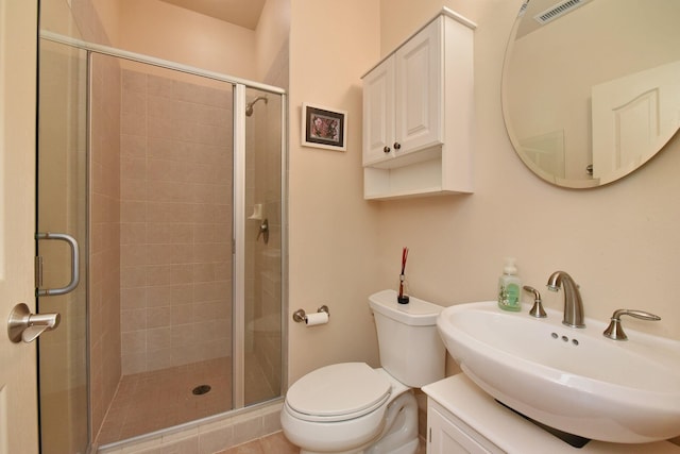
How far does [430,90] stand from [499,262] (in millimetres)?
772

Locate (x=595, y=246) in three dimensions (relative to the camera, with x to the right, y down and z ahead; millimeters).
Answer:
(793, 59, 865)

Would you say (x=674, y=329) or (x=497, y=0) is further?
(x=497, y=0)

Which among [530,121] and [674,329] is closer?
[674,329]

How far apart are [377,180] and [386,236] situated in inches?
14.1

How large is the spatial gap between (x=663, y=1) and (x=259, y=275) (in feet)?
5.98

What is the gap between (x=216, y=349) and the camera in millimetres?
2279

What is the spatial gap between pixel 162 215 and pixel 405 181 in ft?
6.04

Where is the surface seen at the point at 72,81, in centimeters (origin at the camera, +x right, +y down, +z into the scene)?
(-106, -57, 110)

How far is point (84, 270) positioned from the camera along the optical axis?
1.30 meters

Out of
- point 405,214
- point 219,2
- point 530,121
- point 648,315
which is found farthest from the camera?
point 219,2

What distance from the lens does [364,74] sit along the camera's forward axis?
1.60m

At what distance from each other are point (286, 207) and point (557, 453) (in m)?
1.38

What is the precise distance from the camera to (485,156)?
3.89ft

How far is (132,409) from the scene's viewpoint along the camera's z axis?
164 centimetres

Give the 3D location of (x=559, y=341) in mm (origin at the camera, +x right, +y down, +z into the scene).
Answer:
(650, 340, 826)

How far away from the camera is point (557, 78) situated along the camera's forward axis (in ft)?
3.15

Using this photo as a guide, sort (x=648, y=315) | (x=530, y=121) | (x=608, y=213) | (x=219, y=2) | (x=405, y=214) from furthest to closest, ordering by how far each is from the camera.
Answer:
(x=219, y=2)
(x=405, y=214)
(x=530, y=121)
(x=608, y=213)
(x=648, y=315)

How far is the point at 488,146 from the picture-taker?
1175 mm

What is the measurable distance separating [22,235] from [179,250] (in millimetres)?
1768

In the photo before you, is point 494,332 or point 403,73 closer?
point 494,332

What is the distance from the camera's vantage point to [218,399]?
5.49 ft

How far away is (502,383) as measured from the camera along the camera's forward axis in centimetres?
64
